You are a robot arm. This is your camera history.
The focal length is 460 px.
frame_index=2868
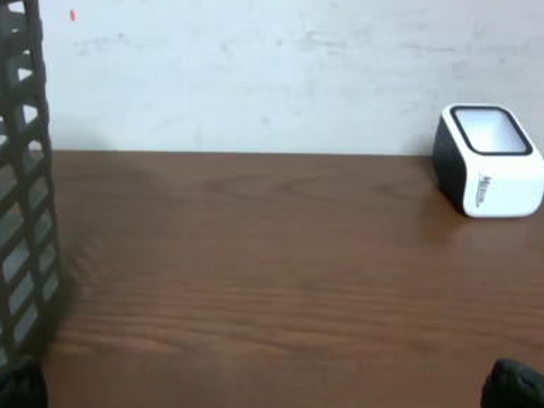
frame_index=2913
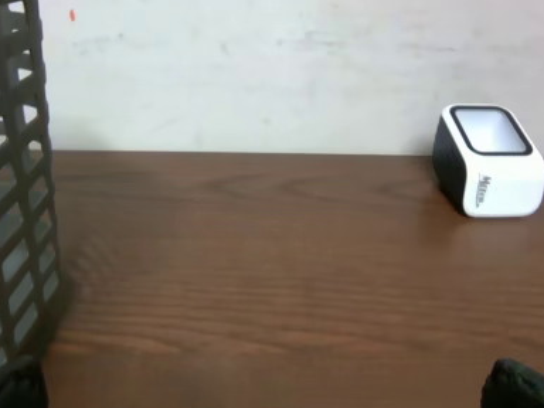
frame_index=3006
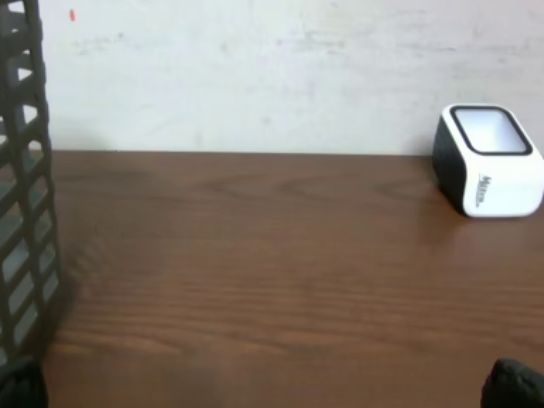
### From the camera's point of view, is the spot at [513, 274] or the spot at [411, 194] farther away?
spot at [411, 194]

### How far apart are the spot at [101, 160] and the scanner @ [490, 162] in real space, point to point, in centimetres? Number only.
45.0

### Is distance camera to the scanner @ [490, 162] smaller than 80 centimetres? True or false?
true

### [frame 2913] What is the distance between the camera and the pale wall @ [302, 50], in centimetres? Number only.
54.4

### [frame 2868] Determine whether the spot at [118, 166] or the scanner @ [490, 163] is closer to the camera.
scanner @ [490, 163]

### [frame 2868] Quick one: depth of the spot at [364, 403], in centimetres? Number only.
28.8

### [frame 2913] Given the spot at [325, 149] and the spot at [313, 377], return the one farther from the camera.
spot at [325, 149]

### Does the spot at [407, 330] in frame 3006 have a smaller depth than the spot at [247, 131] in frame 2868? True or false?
true

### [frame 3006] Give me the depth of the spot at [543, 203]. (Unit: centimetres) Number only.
52.8

